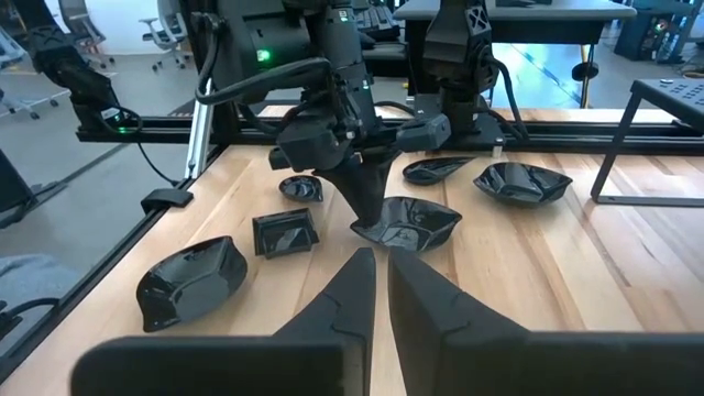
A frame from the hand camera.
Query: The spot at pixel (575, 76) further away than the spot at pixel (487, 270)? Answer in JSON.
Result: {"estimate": true}
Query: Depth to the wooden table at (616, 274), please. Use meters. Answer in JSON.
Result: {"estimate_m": 0.317}
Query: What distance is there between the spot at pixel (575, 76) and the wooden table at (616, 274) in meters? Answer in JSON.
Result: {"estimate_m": 0.874}
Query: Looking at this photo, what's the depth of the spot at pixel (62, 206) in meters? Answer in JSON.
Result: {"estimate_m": 1.964}
